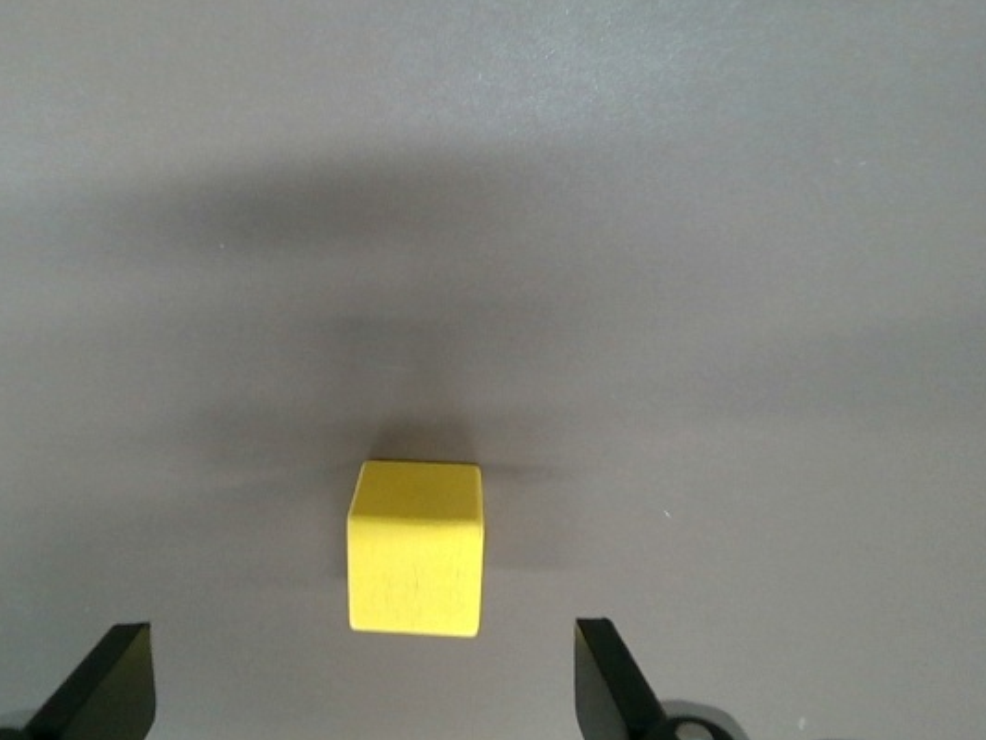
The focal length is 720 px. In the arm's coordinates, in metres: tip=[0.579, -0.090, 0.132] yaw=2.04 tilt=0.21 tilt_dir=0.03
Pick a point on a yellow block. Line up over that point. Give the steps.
Yellow block: at (417, 526)
Spot straight below the gripper: (411, 417)
Gap right in the image ~ 0.006 m
Gap up in the image ~ -0.024 m
Image right, in the arm's axes = (cos(yaw), sin(yaw)) = (cos(2.04), sin(2.04)) = (-0.452, 0.892)
Image up, in the arm's axes = (-sin(yaw), cos(yaw)) = (-0.892, -0.452)
Move = gap right * image right + gap up * image up = 0.006 * (-0.452, 0.892) + (-0.024) * (-0.892, -0.452) = (0.019, 0.016) m
Target = tip + move = (0.579, -0.090) + (0.019, 0.016) = (0.598, -0.074) m
Length of the move = sqrt(0.019**2 + 0.016**2) = 0.025 m
Already lined up (within 0.02 m)? 0.025 >= 0.02, so no
